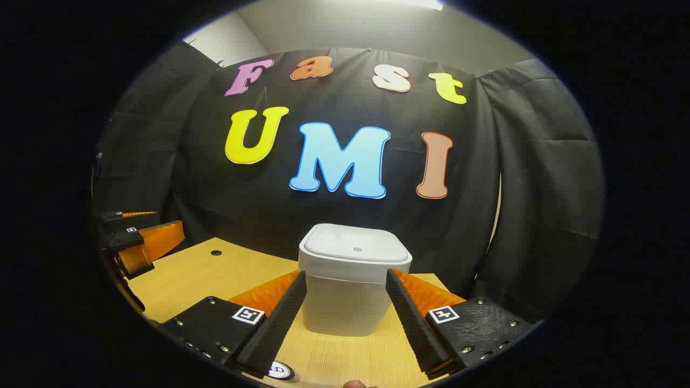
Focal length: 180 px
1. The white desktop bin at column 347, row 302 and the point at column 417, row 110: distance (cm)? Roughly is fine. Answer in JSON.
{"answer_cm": 76}
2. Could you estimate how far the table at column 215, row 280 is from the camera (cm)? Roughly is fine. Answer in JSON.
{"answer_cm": 37}
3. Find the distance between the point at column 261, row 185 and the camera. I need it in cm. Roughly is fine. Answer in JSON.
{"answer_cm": 62}
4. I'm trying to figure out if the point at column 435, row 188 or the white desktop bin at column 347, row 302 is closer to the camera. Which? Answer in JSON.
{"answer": "white desktop bin at column 347, row 302"}
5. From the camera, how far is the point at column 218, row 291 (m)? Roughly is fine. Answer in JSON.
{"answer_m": 0.33}
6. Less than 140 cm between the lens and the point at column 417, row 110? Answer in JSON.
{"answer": true}
